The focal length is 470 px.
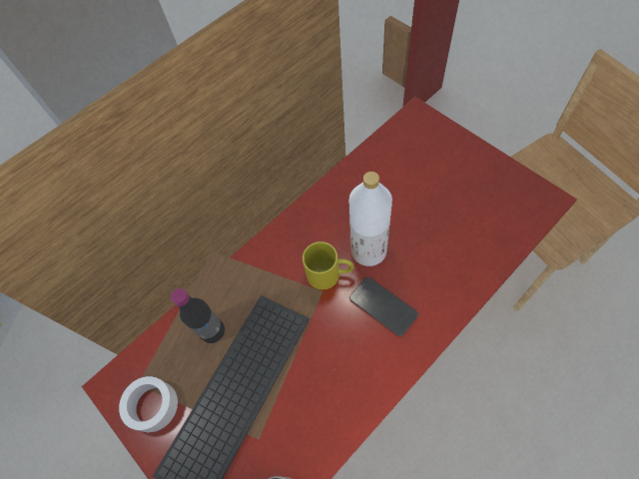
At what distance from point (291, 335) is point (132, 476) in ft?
3.872

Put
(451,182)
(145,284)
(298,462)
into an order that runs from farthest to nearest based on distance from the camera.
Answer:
(145,284), (451,182), (298,462)

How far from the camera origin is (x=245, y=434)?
3.240 ft

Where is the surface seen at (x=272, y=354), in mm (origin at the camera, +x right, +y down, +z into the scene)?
(-105, 257, 1056)

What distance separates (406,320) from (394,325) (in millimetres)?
30

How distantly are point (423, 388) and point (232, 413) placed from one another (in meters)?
1.059

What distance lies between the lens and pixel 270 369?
104.4 cm

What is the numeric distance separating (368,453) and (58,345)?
1.387 meters

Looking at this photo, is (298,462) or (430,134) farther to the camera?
(430,134)

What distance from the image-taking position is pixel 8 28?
1715mm

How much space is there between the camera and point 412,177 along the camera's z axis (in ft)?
4.149

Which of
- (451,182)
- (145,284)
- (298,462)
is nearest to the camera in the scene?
(298,462)

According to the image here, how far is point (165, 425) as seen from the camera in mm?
1017

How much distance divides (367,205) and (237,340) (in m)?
0.437

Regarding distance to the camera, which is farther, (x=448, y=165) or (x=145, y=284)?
(x=145, y=284)

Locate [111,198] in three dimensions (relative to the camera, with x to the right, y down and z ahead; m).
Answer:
(-0.533, -0.106, 1.221)

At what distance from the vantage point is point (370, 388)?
1.022 m

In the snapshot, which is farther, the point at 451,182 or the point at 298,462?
the point at 451,182

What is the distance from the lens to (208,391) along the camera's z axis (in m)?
1.030

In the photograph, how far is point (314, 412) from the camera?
100.9 centimetres

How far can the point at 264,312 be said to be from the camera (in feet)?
3.618

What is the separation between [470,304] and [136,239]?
3.105ft

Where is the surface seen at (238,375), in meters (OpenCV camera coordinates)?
(-0.178, 0.299, 1.041)
